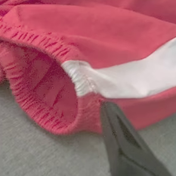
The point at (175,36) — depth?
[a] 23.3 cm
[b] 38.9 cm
a
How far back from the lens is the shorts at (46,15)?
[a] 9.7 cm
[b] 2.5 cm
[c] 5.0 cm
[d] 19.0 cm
d
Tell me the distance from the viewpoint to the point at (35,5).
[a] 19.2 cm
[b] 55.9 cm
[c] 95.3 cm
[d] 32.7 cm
a
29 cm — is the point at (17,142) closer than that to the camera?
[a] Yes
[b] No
a
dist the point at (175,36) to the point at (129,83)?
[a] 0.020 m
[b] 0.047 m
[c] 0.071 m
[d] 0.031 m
c
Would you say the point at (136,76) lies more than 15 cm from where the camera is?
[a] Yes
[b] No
a
